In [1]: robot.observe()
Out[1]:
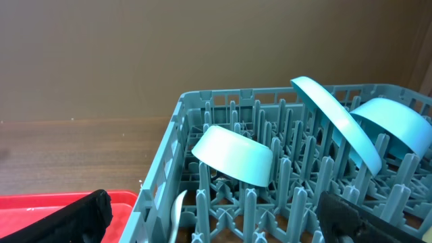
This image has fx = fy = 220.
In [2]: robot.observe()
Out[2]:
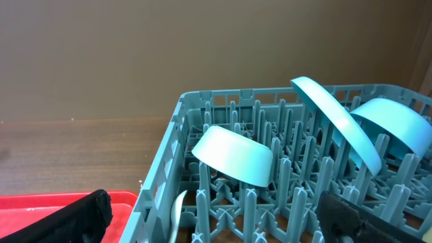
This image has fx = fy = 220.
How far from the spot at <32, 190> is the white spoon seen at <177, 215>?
11.5 in

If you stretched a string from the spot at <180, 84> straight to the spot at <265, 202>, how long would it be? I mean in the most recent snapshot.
15.2 in

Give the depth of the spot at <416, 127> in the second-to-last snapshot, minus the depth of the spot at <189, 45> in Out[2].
-9.8 in

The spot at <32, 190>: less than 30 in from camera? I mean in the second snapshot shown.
yep

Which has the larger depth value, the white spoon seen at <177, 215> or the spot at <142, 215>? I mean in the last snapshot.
the white spoon seen at <177, 215>

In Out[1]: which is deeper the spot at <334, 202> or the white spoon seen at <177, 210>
the white spoon seen at <177, 210>

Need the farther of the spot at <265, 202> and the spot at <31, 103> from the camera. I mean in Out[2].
the spot at <31, 103>

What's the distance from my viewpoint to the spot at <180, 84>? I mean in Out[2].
23.3 in

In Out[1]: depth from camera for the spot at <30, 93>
23.8 in

